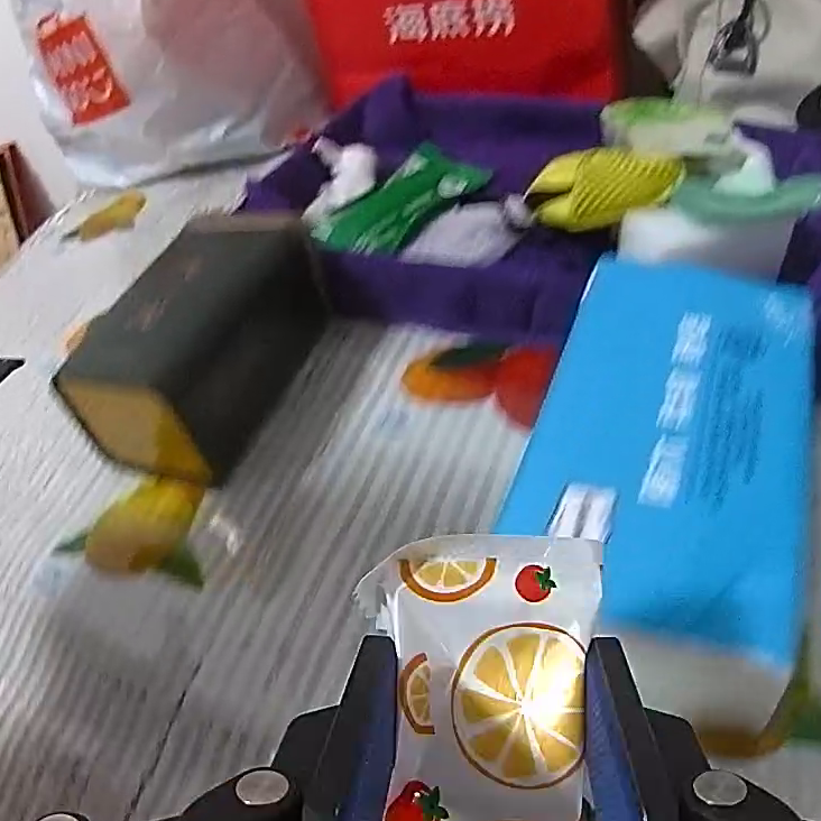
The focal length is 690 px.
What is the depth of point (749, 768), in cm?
18.8
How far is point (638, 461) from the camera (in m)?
0.192
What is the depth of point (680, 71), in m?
0.413
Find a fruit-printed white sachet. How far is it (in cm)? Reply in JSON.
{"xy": [486, 617], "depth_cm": 11.4}
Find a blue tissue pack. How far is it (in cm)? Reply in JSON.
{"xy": [673, 440], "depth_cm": 19.4}
